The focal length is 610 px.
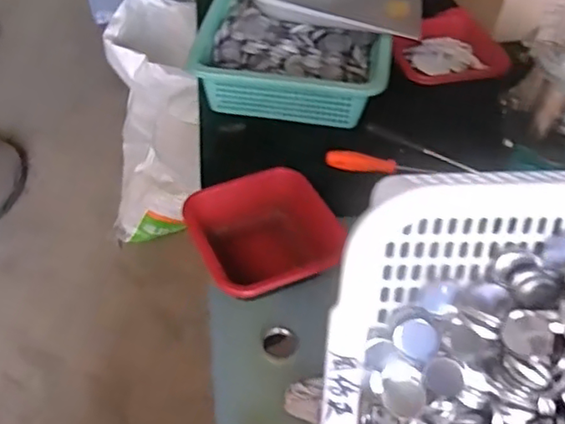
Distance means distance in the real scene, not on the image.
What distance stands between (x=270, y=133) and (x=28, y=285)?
88.2cm

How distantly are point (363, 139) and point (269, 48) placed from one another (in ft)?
0.631

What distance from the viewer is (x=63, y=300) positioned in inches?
56.02

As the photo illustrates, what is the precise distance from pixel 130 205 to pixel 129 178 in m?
0.070

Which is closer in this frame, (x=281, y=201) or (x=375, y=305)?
(x=375, y=305)

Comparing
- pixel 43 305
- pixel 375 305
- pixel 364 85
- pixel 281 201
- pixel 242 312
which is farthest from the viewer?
pixel 43 305

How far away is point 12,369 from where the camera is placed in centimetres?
128.5

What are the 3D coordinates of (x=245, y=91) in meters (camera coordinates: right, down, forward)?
(-0.056, -0.172, 0.854)

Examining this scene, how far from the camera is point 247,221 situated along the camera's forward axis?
722mm

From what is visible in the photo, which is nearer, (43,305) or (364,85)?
(364,85)

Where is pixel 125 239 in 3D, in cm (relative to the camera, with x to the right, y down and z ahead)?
(-41.3, 7.0, 155.8)

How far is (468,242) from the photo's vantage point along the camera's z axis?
50.1 cm

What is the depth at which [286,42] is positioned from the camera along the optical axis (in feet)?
2.942

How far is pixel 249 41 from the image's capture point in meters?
0.892

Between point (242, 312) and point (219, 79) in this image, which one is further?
point (219, 79)

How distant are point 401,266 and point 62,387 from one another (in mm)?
1014

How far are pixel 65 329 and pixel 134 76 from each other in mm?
600

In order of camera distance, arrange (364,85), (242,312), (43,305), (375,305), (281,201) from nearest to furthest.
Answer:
1. (375,305)
2. (242,312)
3. (281,201)
4. (364,85)
5. (43,305)

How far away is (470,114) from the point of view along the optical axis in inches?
36.65

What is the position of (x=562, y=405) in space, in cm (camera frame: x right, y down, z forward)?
(22.4, 15.5, 52.6)

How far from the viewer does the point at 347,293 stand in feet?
1.237

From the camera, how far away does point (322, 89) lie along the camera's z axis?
0.831 metres

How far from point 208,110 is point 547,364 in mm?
561
